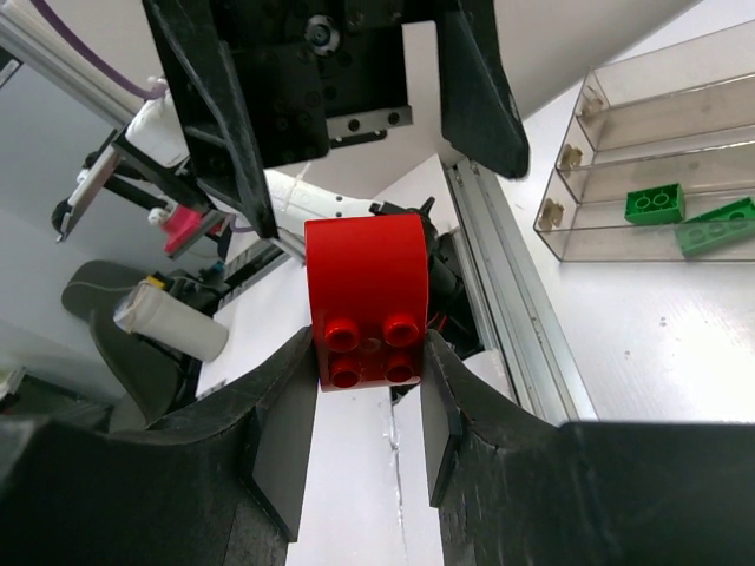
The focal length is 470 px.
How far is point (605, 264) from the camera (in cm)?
47.0
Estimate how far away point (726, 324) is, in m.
0.370
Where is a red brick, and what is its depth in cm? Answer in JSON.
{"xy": [367, 301], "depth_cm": 12.3}
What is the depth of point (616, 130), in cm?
55.3
